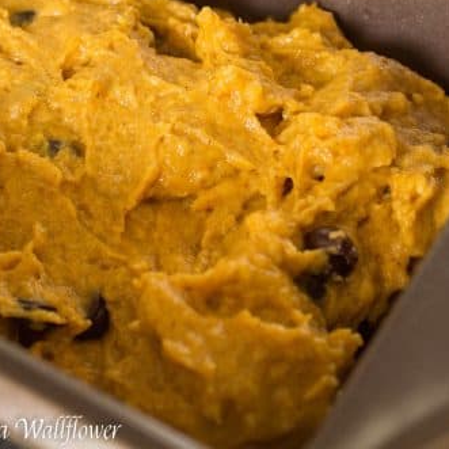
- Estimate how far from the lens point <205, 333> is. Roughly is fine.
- About 9 inches
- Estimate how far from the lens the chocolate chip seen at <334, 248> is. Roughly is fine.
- About 10 inches
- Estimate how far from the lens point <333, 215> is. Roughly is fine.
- About 10 inches
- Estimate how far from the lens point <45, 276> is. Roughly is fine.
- About 10 inches
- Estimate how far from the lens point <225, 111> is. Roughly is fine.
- About 10 inches
